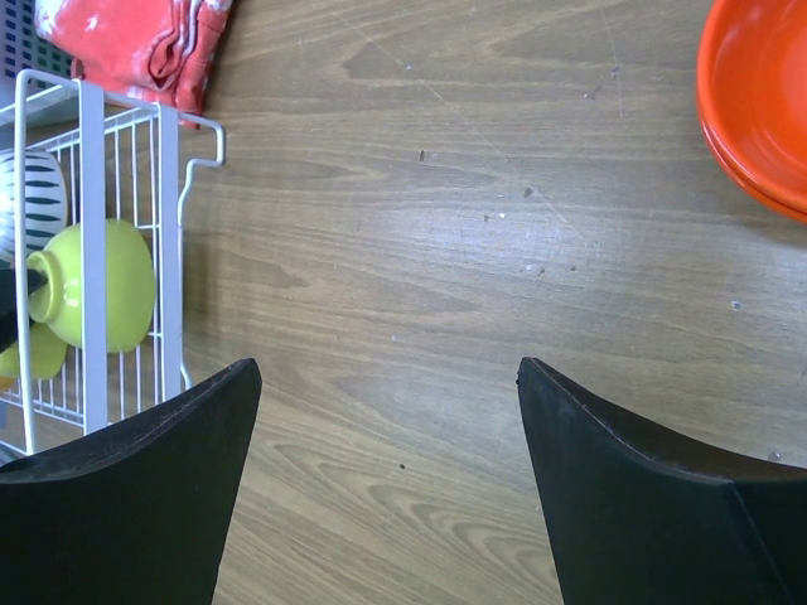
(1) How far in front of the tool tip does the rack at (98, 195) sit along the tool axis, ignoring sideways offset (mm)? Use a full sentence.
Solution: The gripper's remaining advance to be level with the rack at (98, 195) is 179 mm.
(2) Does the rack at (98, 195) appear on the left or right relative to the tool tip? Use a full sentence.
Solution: Compared with the jaws, the rack at (98, 195) is off to the left.
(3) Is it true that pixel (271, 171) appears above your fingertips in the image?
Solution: Yes.
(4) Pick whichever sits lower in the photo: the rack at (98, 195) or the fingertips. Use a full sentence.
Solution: In the photo, the fingertips appear lower than the rack at (98, 195).
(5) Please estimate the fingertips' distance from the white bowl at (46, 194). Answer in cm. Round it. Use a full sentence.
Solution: The distance separating the white bowl at (46, 194) from the fingertips is 44 cm.
